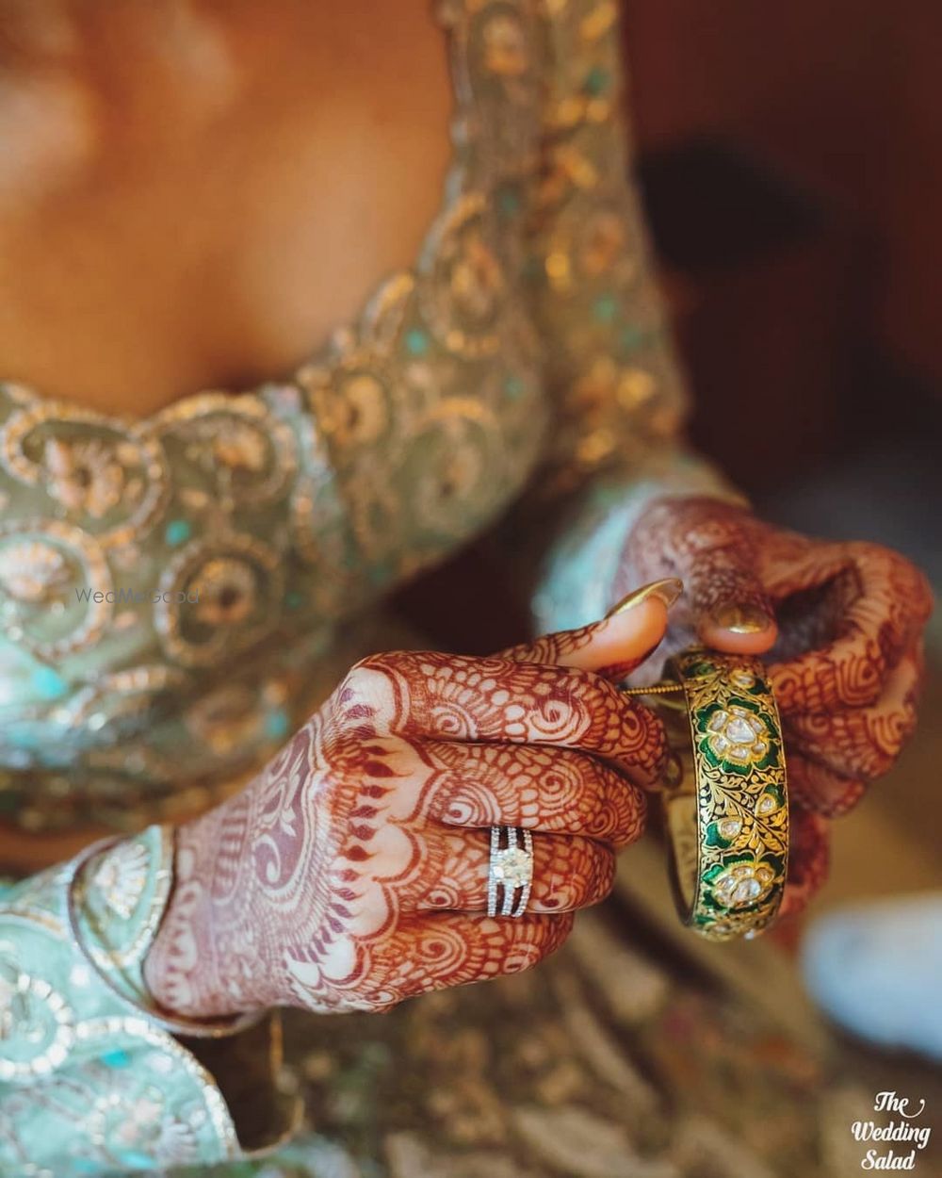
how long is the silver band ring at (510, 871) actually, not in the image
0.8 inches

How big is the green enamel bangle at (728, 797) along its longest side?
2.6 inches

What's the camera depth reading for the silver band ring at (510, 871)?
16.1 inches

In the actual world, the silver band ring at (510, 871) is how far from the green enamel bangle at (728, 797)?
2.1 inches

